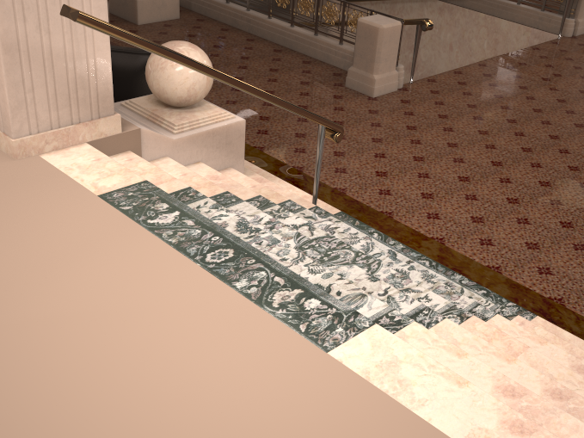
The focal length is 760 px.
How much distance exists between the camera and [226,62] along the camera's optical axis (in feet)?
31.3

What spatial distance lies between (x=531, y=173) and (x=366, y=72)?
7.99ft

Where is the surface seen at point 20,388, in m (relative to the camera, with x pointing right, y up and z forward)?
(-1.05, -0.66, 2.94)

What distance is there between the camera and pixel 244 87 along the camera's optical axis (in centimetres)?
483

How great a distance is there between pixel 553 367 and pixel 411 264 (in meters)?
1.49

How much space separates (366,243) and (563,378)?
5.55 ft

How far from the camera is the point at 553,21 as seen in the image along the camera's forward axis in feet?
39.0

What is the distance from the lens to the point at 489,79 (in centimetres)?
972

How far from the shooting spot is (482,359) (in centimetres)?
368

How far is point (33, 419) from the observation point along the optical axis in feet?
9.18

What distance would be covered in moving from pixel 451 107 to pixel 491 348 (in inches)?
212

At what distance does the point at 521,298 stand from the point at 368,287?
1784mm

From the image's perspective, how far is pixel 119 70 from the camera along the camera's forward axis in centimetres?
710

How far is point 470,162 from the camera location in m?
7.45

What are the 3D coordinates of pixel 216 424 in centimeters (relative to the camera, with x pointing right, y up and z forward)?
(-29, -78, 283)

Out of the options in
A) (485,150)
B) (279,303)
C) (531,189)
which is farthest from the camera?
(485,150)

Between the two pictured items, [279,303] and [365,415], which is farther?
[279,303]

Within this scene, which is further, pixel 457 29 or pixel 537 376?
pixel 457 29

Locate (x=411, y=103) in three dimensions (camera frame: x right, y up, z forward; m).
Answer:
(1.38, 1.32, 8.76)

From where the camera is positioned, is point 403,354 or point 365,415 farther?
point 403,354

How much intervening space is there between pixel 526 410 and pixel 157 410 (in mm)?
1562

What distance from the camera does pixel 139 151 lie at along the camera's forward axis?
17.3ft

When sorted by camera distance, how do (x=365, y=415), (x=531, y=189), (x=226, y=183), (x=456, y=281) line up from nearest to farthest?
(x=365, y=415), (x=456, y=281), (x=226, y=183), (x=531, y=189)
